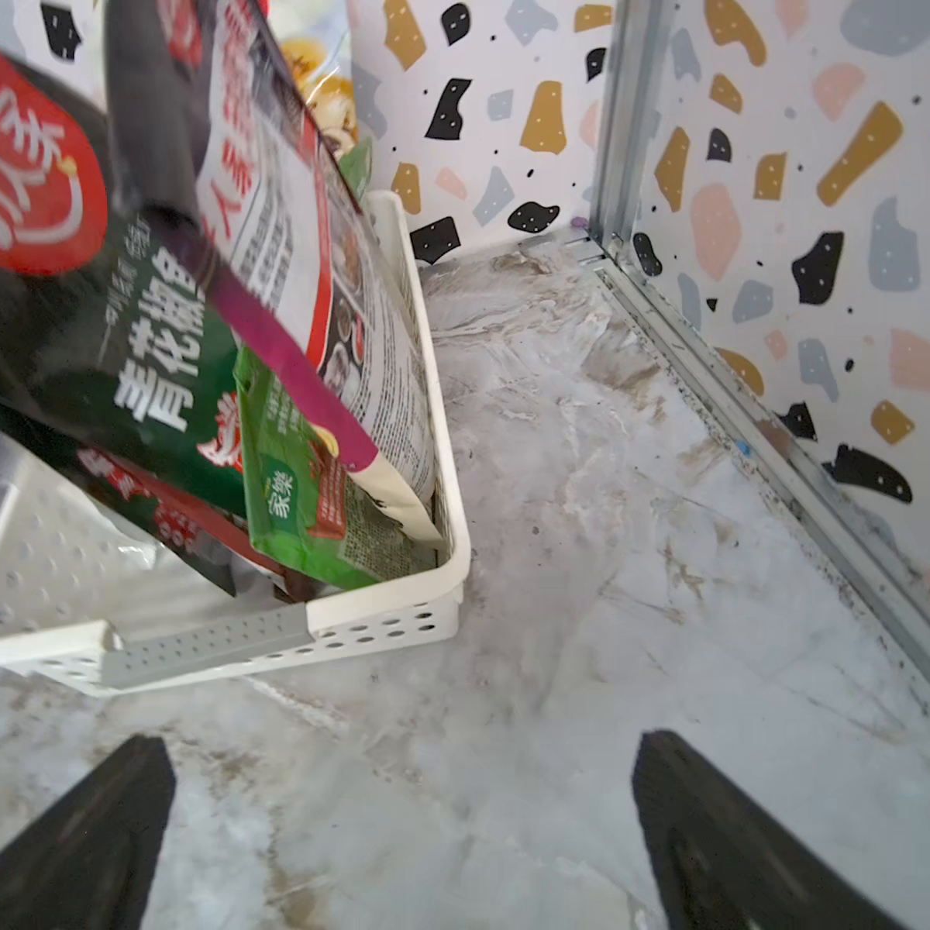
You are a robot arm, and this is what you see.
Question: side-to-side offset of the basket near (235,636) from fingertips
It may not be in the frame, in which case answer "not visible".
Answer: 6.4 centimetres to the left

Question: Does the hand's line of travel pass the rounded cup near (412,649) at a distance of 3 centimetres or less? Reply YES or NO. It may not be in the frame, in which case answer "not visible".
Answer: not visible

